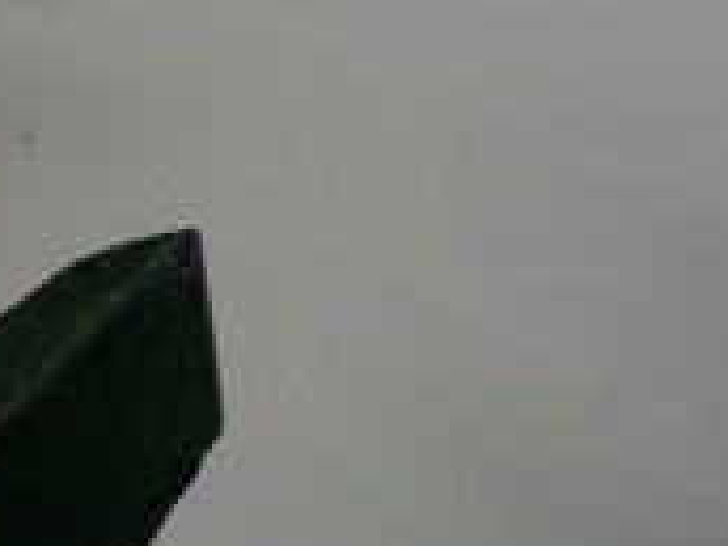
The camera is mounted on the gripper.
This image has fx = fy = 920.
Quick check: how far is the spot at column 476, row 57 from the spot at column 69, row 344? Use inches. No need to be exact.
7 in
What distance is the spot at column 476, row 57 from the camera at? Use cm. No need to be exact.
22 cm
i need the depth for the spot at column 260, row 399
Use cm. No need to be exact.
17 cm
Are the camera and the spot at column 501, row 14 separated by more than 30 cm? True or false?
false
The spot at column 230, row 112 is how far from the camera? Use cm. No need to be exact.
23 cm
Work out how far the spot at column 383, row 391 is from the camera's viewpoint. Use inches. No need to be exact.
7 in
